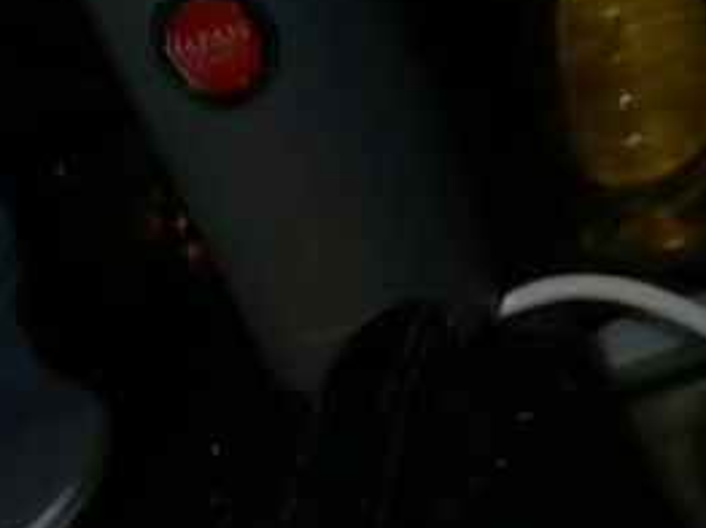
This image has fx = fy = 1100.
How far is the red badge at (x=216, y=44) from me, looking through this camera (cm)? ~38.7 centimetres
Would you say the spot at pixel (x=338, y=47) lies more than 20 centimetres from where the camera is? yes
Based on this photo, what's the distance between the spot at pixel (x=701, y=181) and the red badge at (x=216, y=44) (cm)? ~22.6 centimetres
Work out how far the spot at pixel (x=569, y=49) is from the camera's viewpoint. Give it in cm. ~46.1 centimetres
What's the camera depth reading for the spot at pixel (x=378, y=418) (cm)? ~8.5 centimetres
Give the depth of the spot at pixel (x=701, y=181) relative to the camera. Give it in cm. ~47.7 centimetres
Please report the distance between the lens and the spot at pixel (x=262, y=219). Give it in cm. ~42.0 centimetres
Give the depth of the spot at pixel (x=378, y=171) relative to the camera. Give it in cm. ~41.9 centimetres
